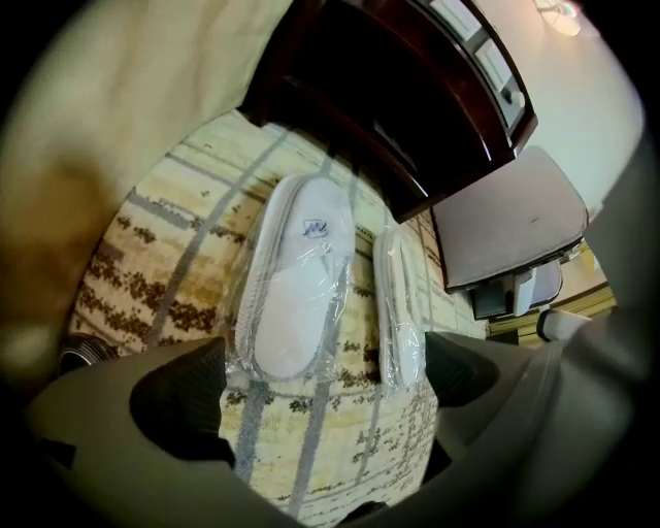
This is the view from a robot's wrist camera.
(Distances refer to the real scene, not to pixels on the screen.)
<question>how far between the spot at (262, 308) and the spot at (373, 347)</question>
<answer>Roughly 0.216 m in a straight line.</answer>
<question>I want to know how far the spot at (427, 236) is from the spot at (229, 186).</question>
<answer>Close to 0.692 m.</answer>
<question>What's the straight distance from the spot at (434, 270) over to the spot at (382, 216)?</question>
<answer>Roughly 0.323 m.</answer>
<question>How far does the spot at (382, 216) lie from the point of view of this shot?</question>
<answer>It's 0.409 m away.</answer>
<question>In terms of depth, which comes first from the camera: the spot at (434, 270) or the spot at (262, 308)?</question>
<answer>Should be the spot at (262, 308).</answer>
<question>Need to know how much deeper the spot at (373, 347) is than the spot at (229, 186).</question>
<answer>The spot at (373, 347) sits 0.049 m further back.</answer>
